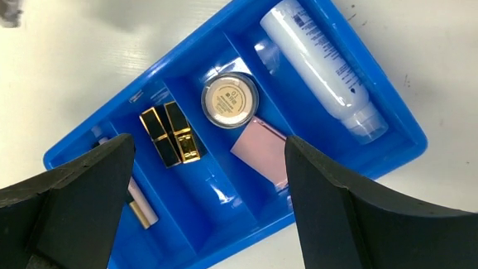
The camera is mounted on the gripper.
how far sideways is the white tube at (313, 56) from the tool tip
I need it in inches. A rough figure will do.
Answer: Right: 4 inches
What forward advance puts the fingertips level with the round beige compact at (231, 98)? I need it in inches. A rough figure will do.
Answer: 6 inches
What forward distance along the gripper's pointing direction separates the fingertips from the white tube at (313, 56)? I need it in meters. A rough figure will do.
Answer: 0.15 meters
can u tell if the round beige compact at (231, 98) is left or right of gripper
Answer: Right
